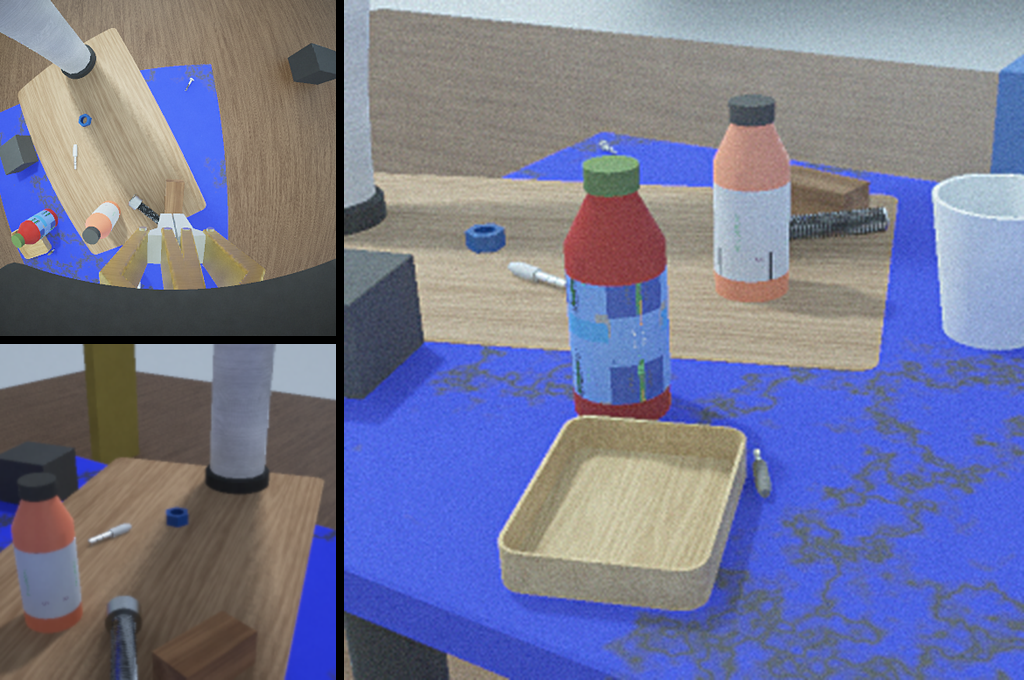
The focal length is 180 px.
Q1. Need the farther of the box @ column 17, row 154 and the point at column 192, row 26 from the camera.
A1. My answer is the point at column 192, row 26.

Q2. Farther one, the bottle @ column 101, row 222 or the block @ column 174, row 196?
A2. Farther: the block

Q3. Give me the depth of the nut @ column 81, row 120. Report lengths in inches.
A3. About 14.6 inches.

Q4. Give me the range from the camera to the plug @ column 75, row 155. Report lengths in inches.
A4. I'd estimate 14.9 inches.

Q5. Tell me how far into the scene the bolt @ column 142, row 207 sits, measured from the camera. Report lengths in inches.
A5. Depth: 15.1 inches.

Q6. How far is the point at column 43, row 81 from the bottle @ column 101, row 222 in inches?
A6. Roughly 14.9 inches.

